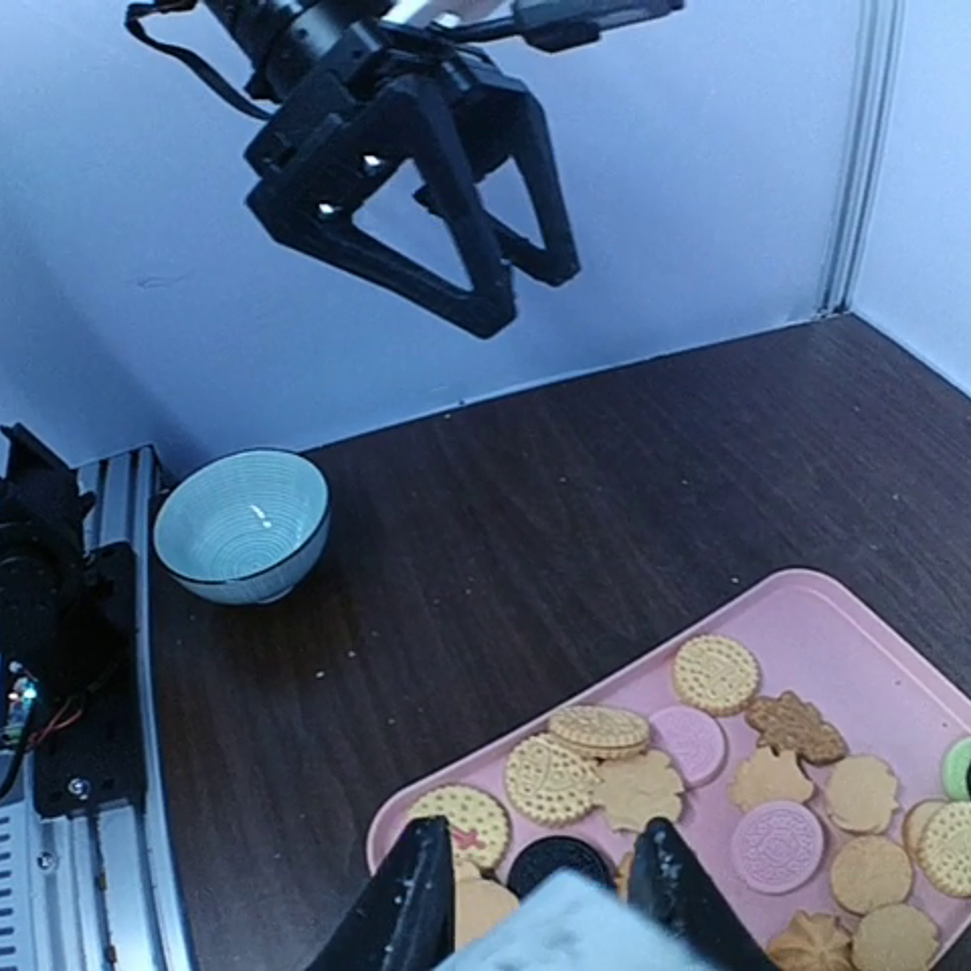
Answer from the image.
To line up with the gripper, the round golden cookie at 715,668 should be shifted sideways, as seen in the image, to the left.
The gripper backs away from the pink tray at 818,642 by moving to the left.
